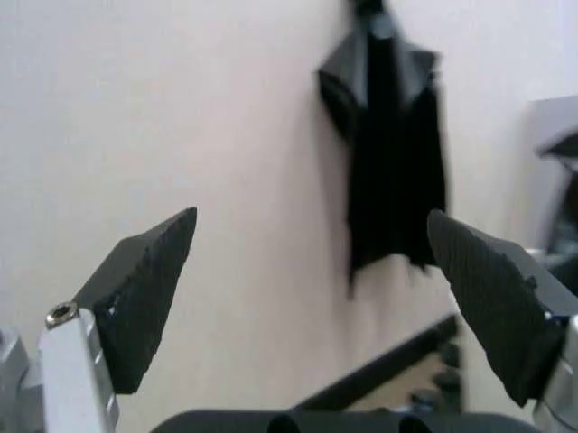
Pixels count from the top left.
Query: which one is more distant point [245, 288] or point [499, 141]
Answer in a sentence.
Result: Between point [245, 288] and point [499, 141], the greater distance from the camera belongs to point [499, 141].
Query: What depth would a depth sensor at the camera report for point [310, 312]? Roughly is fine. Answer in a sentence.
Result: Point [310, 312] sits 0.55 metres from the camera.
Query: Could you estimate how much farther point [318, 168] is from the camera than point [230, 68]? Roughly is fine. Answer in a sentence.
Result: Relative to the camera, point [318, 168] is deeper than point [230, 68] by 0.09 metres.
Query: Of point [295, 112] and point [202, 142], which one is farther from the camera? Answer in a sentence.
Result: Checking point [202, 142] against point [295, 112], the farther from the camera turns out to be point [295, 112].
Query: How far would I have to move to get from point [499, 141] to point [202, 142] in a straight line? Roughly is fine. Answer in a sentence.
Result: The distance of point [499, 141] from point [202, 142] is about 0.80 metres.
